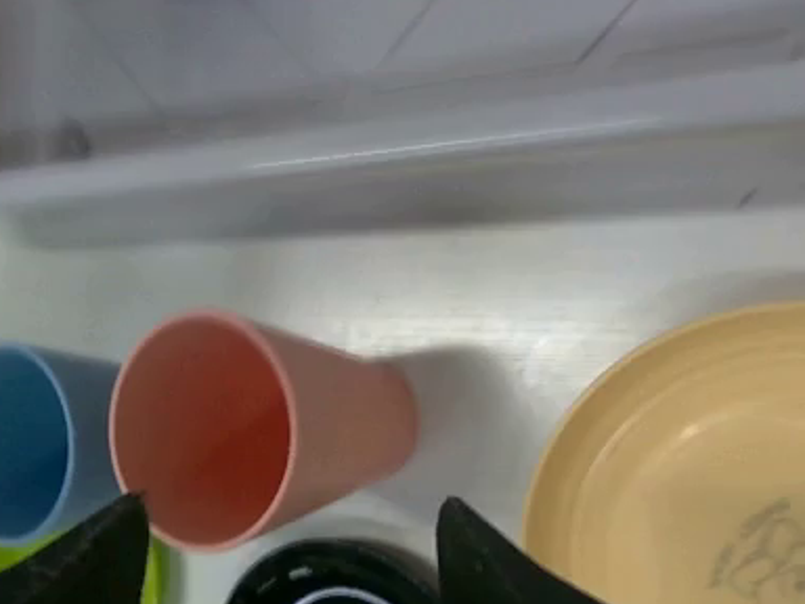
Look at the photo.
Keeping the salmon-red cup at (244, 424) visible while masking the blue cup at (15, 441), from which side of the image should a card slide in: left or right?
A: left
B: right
A
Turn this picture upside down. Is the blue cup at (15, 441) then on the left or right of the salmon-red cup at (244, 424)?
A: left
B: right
B
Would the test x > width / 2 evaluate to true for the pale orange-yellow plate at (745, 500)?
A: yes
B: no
A
